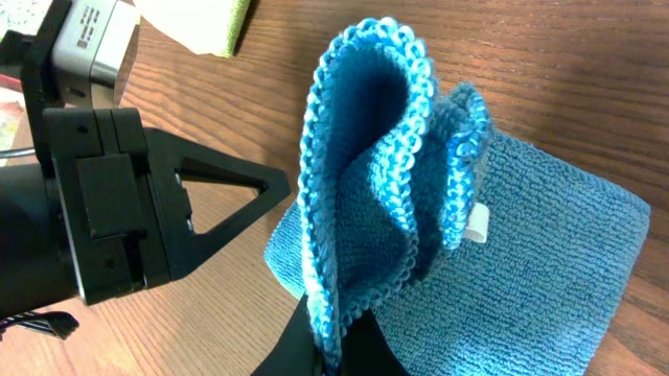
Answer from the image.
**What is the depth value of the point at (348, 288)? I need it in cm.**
About 8cm

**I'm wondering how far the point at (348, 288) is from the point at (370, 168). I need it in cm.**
About 3cm

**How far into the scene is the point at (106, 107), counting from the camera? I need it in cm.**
About 15cm

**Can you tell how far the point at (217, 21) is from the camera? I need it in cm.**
About 28cm

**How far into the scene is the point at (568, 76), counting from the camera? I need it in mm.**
About 159mm

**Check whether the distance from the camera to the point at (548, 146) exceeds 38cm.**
No

